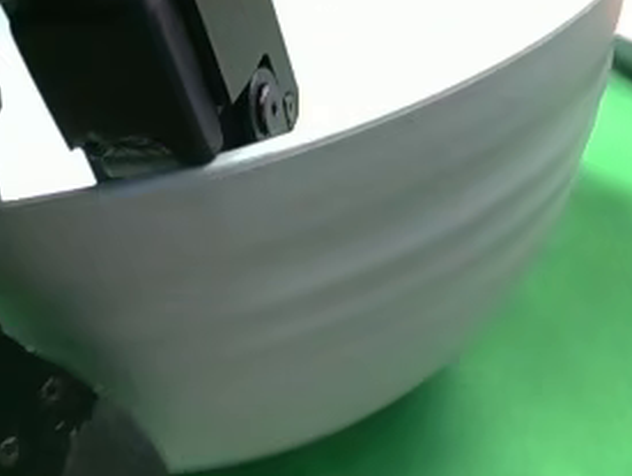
- What distance separates pixel <12, 249> from the camera, in cm? No need to be exact.
- 13cm or so.
- i need the depth for pixel <274, 203>
Measure in cm. No need to be exact.
- Roughly 13cm from the viewpoint.
- If I'm looking through this camera, how far away is pixel <263, 24>, in cm? No need to be exact.
- I'd say 14cm.
- In the actual world, pixel <5, 352> is how far from pixel <345, 403>, in cm? No need to be exact.
- It's about 7cm.
- What's the depth to pixel <419, 120>, in cm? No need to be exact.
- Depth: 13cm.
- Hey, which is nearer the camera, pixel <5, 352> or pixel <345, 403>?
- Pixel <5, 352>, I think.
- Estimate how far from the lens pixel <267, 470> is. Measure in cm. No need to be exact.
- It's roughly 20cm from the lens.
